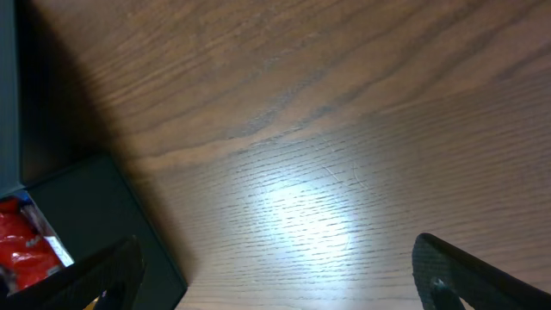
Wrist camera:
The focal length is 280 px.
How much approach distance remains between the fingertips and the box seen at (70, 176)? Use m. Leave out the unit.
0.136
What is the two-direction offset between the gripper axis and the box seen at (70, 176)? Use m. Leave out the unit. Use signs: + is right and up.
[-0.176, -0.046]
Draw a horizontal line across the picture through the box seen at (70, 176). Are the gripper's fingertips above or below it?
below
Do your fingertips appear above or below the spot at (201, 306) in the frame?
above
